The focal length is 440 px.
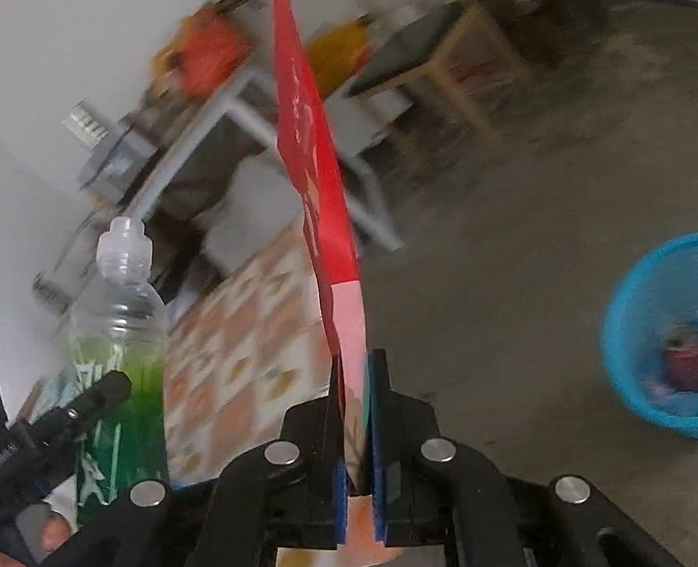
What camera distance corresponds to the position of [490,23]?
1.102 m

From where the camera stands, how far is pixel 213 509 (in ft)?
0.212

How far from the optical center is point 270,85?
150.3 centimetres

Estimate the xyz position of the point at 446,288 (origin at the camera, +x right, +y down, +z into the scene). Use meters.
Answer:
(0.248, 0.013, 1.093)

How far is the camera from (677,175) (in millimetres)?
693

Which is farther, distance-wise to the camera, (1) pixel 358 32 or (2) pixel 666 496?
(1) pixel 358 32

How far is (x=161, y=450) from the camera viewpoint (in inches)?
9.67

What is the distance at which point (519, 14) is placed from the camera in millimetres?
1099

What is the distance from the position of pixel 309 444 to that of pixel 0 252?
8.714 feet

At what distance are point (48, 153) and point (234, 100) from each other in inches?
81.86

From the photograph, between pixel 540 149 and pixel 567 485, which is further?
pixel 540 149

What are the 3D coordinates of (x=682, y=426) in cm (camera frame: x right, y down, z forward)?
(35.0, 15.6, 34.0)

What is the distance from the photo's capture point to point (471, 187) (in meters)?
1.243

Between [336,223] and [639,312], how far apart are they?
0.556 m

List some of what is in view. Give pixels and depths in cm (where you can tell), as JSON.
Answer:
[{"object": "red snack bag", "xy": [314, 163]}, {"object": "grey concrete floor", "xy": [605, 149], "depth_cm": 89.1}]

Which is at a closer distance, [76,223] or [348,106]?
[348,106]

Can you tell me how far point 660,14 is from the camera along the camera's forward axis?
919 millimetres

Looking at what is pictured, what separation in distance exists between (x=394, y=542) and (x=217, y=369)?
589mm
